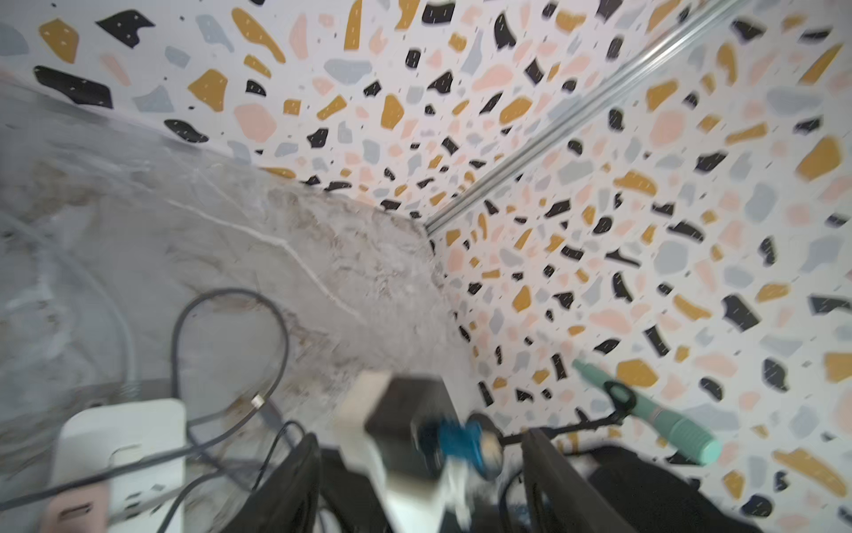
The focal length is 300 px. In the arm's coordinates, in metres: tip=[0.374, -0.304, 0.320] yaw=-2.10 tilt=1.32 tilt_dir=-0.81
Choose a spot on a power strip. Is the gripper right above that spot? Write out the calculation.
Power strip: pixel (108, 435)
Going straight down, the gripper lands at: (166, 518)
Error right in the image ≈ -0.062 m
Error up in the image ≈ 0.045 m
Image right, in the arm's axes = (cos(yaw), sin(yaw)) = (cos(-2.10), sin(-2.10)) = (-0.505, -0.863)
Image up, in the arm's axes = (-sin(yaw), cos(yaw)) = (0.863, -0.505)
Move = error right × image right + error up × image up = -0.062 × (-0.505, -0.863) + 0.045 × (0.863, -0.505) = (0.070, 0.031) m
New position = tip + move = (0.374, -0.304) + (0.070, 0.031) = (0.444, -0.273) m
Distance to move = √(0.070² + 0.031²) = 0.077 m
Lined up (within 0.02 m)? 0.077 ≥ 0.02, so no
